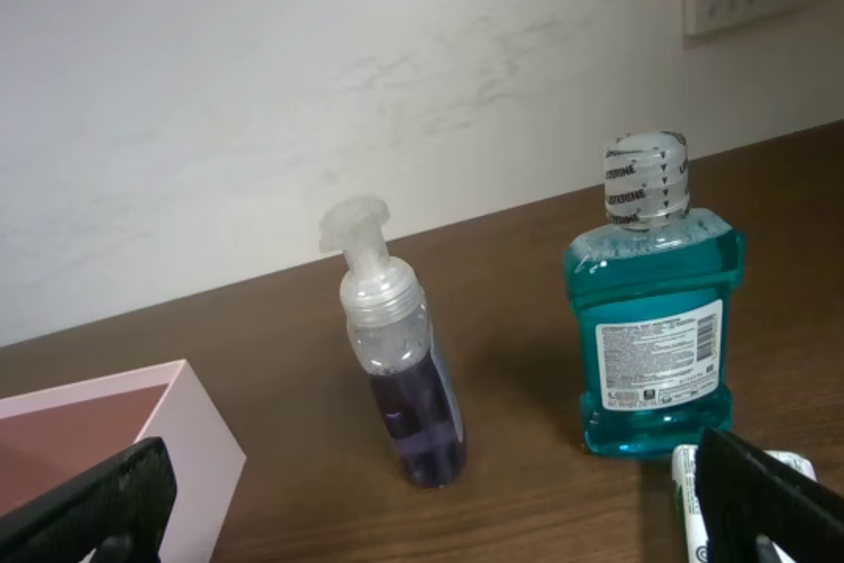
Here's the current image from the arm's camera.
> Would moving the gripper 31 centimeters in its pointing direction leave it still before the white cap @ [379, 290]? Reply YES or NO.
NO
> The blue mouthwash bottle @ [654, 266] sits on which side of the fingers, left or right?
right
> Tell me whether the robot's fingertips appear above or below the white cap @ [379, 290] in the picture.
below
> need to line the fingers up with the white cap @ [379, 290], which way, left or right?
left
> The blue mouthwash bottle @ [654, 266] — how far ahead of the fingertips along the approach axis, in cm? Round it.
13 centimeters
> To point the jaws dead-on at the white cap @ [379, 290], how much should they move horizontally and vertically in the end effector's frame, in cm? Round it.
left: 2 centimeters, down: 3 centimeters
